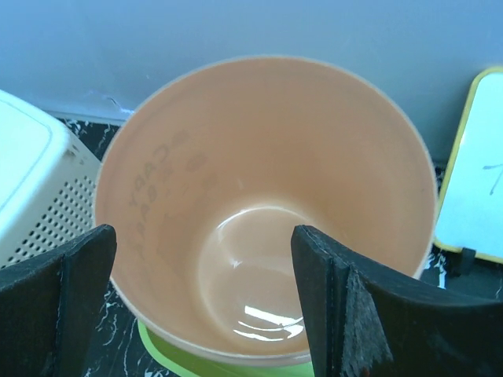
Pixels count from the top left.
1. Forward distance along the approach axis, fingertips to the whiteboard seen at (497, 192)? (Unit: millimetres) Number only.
157
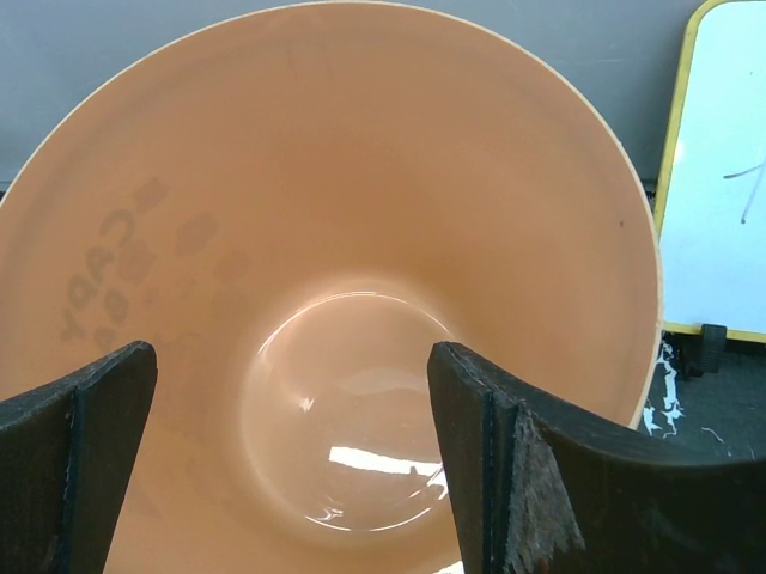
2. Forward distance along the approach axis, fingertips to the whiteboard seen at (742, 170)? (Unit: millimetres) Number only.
177
